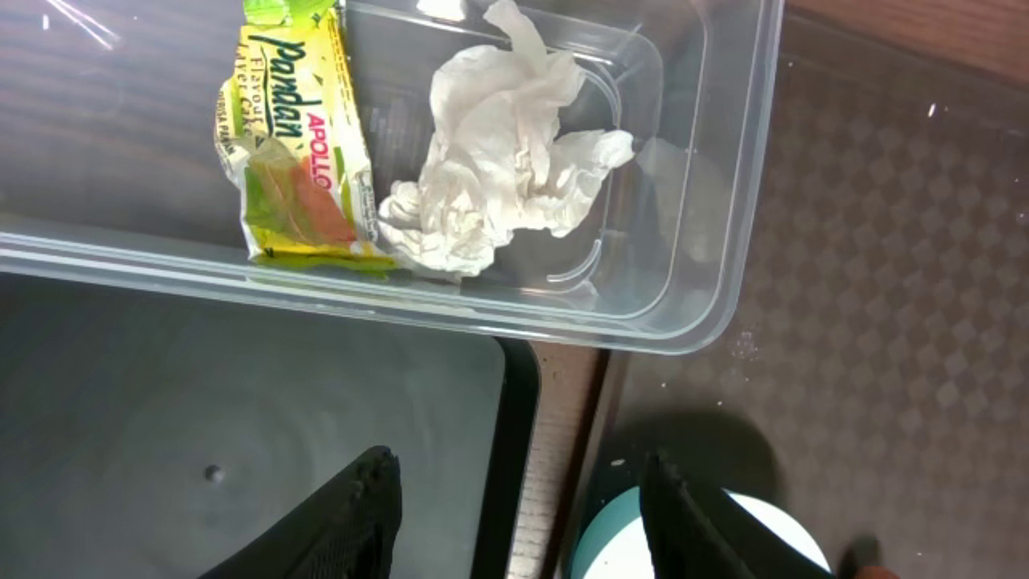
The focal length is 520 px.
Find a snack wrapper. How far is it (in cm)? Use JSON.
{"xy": [291, 147], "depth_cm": 21.9}
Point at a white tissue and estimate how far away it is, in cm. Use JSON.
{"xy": [508, 179], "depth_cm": 20.9}
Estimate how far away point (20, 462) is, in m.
0.228
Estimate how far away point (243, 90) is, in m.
0.212
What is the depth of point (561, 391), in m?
0.256
